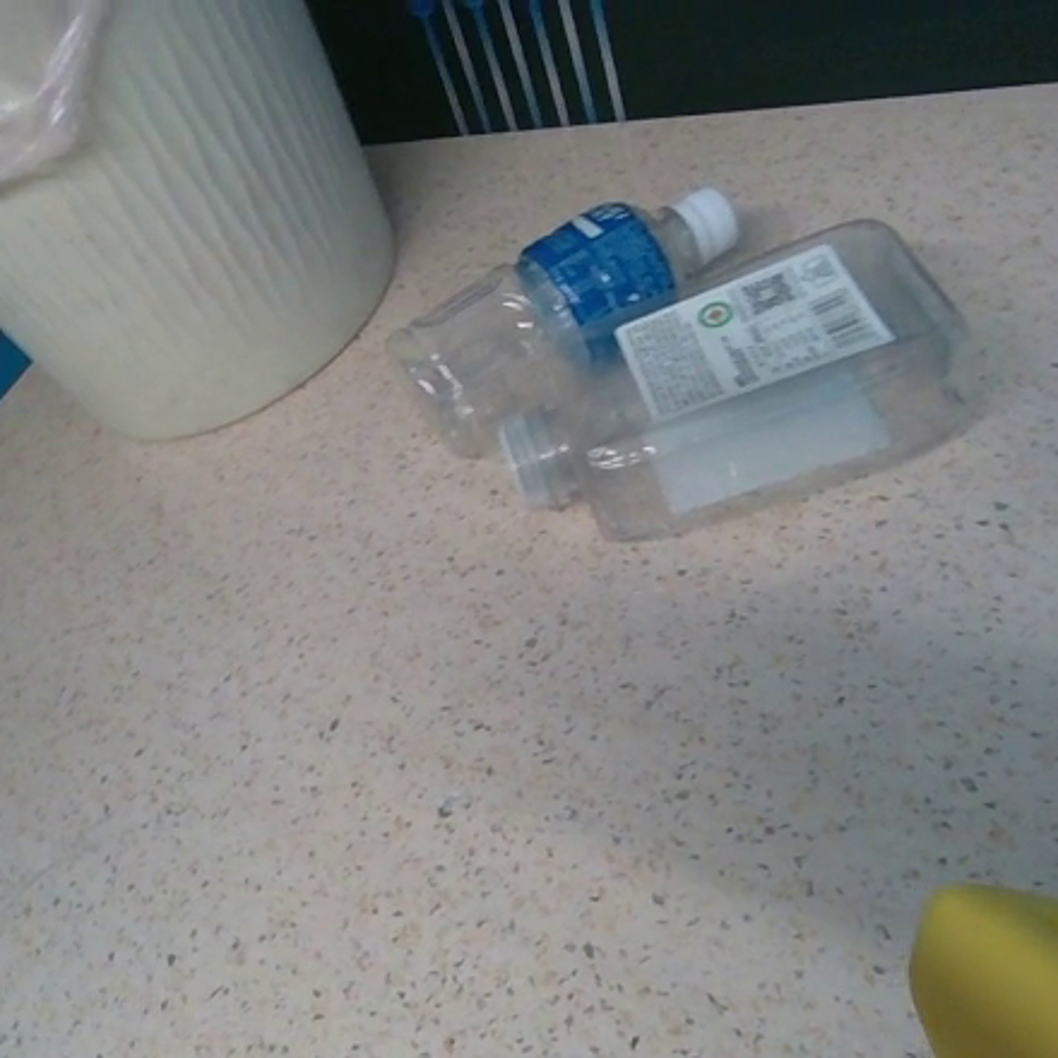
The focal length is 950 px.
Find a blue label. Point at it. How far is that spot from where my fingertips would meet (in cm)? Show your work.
Where the fingertips would meet: at (443, 936), depth ≈ 9.3 cm
Blue label: at (604, 258), depth ≈ 38.9 cm
Forward = object depth - fingertip depth = 38.9 - 9.3 = 29.6 cm
Right of the fingertips ≈ 7.1 cm
Down from the fingertips ≈ -17.1 cm
Distance = sqrt(forward^2 + right^2 + down^2) = sqrt(29.6^2 + 7.1^2 + (-17.1)^2) = 34.9 cm
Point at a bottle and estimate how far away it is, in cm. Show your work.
Position in the image: (797, 378)
Edges: (517, 487), (953, 308)
Size in pixels = sqrt((953 - 517)^2 + (487 - 308)^2) = 471 px
Real size ≈ 16.1 cm
Depth = focal length * real size / size in pixels = 950 * 16.1 / 471 = 32.5 cm
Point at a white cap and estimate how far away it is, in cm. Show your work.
Position in the image: (705, 210)
Edges: (695, 194), (726, 248)
Size in pixels = sqrt((726 - 695)^2 + (248 - 194)^2) = 62 px
Real size ≈ 2.7 cm
Depth = focal length * real size / size in pixels = 950 * 2.7 / 62 = 41.4 cm
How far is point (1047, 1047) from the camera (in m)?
0.07
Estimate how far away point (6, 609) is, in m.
0.50
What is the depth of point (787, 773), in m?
0.30
